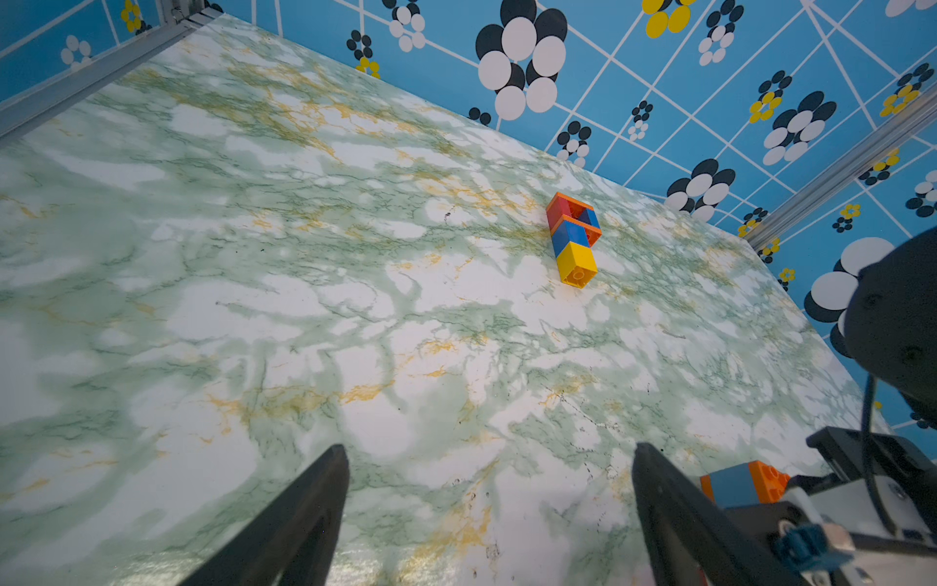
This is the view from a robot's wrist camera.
The left/right displacement of the yellow lego brick located at (577, 267) relative to the tool tip is 11 cm to the right.
The camera depth at the yellow lego brick located at (577, 267) is 39 cm.
